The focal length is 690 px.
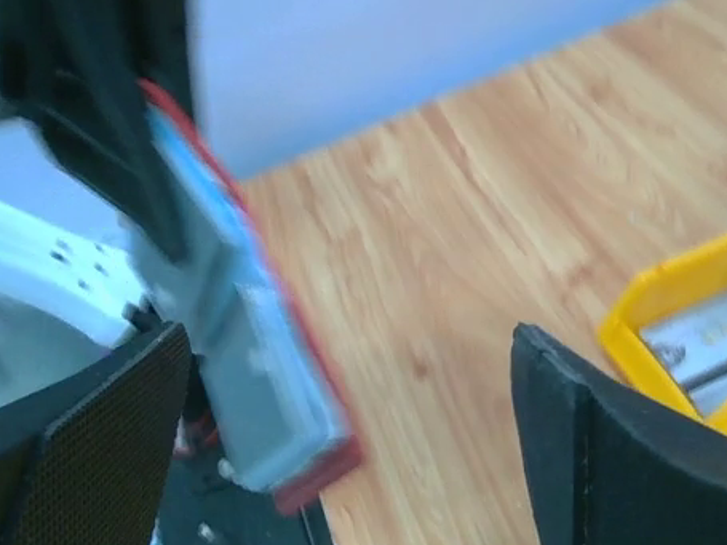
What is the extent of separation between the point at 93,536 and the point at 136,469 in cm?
1.8

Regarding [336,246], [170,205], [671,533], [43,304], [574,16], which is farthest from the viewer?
[574,16]

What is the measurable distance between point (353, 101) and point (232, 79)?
0.152 metres

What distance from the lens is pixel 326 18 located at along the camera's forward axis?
756mm

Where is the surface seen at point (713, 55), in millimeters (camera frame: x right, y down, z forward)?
(391, -243, 748)

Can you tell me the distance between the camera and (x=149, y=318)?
20.36 inches

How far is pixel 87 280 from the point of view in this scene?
1.652ft

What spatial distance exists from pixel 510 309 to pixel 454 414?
11.2 centimetres

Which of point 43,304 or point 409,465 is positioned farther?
point 409,465

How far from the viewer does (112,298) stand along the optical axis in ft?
1.671

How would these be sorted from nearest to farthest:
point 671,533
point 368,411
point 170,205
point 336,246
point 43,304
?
point 671,533, point 170,205, point 43,304, point 368,411, point 336,246

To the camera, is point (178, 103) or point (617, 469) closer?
point (617, 469)

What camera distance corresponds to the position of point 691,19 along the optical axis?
31.28 inches

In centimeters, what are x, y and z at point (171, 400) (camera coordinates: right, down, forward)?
(-3.8, 2.5, 13.9)

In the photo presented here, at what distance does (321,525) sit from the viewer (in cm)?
53.8

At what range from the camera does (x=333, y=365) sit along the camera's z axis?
2.065 ft

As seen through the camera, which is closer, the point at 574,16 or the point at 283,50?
the point at 283,50

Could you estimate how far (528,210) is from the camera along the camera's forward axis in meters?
0.680

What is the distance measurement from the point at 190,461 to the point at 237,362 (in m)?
0.382

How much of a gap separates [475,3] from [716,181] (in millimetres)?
345

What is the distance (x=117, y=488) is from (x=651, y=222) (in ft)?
1.996

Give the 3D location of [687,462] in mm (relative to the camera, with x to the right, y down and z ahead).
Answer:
(36, 21, 75)

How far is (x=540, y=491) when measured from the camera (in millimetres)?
125
